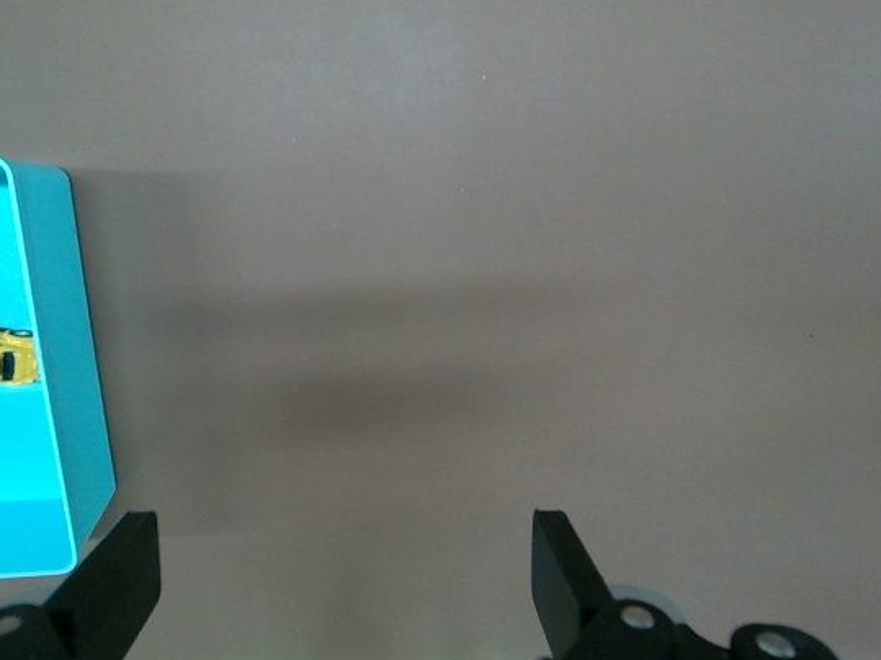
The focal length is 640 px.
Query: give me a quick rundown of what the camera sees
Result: A mostly empty grey-brown surface with soft shadows across it. At the left edge there's a partly cut-off blue bin with a small yellow toy car inside. Two black gripper fingers poke in from the bottom of the frame.
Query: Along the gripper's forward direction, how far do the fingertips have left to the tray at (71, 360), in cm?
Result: About 34.0 cm.
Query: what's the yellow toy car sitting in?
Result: a blue bin
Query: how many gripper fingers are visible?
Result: two
